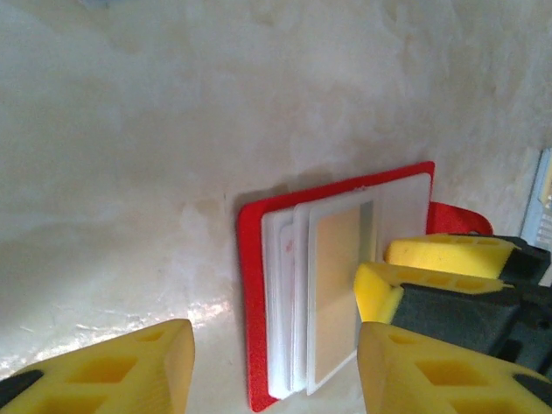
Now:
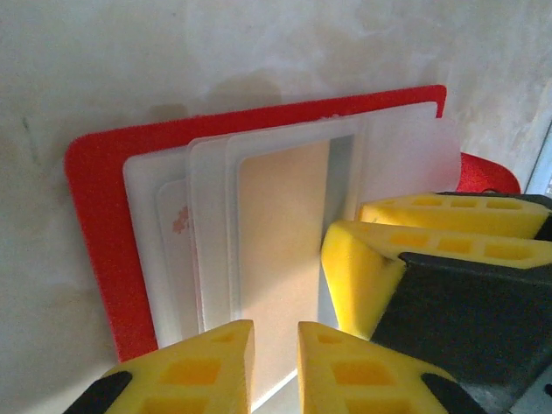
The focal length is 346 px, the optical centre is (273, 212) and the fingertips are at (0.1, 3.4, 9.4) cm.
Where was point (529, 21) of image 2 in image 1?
[497, 113]
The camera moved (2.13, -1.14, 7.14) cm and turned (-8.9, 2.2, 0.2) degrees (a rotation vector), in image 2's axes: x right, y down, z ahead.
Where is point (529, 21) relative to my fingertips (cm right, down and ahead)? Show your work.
Same point in image 1: (497, 113)
Lens distortion: small
Without the rotation = (497, 113) rotated by (8.9, -2.2, -0.2) degrees = (491, 54)
Disparity in x = 491 - 529 = -38 px
Pixels from centre = 491 - 273 = 218 px
Depth = (focal length * move right - pixels from centre * move ahead) / disparity = (346 * 2.13 - 218 * 7.14) / (-38) = (736.98 - 1556.52) / (-38) = -819.54 / (-38) = 21.6 cm
Right of the camera: about 16.2 cm
Down from the camera: about -12.0 cm
From the fingertips = (right, down, depth) - fingertips = (16.2, -12.0, 21.6) - (0.1, 3.4, 9.4) = (16.1, -15.4, 12.2) cm
Between the fingers? no
